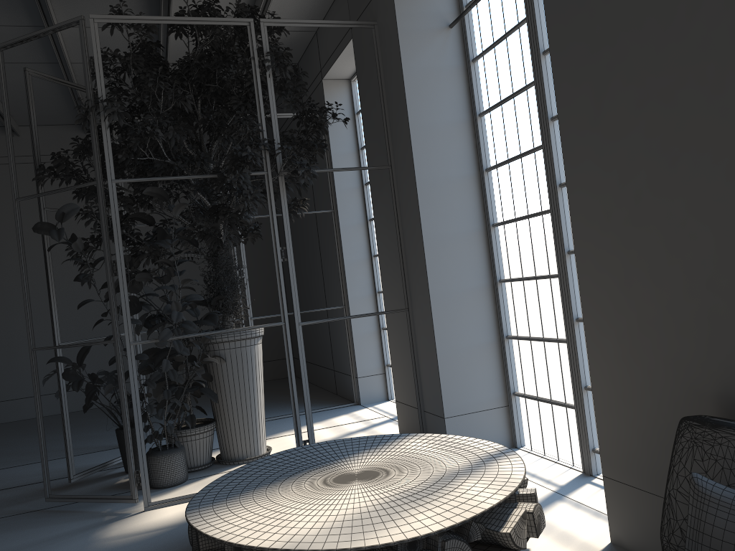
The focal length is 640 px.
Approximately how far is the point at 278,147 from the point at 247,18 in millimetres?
986

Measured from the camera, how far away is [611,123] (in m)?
2.69

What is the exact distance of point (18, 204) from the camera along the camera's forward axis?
4.63 meters

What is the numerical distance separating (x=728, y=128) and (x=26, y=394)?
9.73 meters

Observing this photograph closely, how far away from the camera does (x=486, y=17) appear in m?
4.58

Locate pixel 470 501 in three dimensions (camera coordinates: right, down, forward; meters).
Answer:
(0.44, 0.96, 2.71)

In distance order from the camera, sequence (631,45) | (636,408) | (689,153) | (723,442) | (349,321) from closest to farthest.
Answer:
(723,442)
(689,153)
(631,45)
(636,408)
(349,321)

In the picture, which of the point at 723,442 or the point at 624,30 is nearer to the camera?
the point at 723,442

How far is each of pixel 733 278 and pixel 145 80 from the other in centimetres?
432

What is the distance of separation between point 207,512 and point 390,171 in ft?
9.71

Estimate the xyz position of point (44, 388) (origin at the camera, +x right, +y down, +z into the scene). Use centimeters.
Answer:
(-477, 167, 938)

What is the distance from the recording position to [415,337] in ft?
16.3

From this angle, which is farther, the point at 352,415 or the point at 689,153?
the point at 352,415

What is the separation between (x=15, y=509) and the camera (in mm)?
4722

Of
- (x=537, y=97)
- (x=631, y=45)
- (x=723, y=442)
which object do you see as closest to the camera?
(x=723, y=442)

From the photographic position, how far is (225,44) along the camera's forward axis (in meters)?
5.76

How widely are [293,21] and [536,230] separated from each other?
2.41 m

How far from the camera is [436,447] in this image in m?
3.64

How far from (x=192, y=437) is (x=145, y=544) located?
4.85 ft

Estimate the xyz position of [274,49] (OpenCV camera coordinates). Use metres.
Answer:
(-0.68, -1.66, 4.68)

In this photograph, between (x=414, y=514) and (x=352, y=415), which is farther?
(x=352, y=415)

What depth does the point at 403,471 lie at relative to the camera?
10.7ft

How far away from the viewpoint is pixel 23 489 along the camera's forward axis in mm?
5265
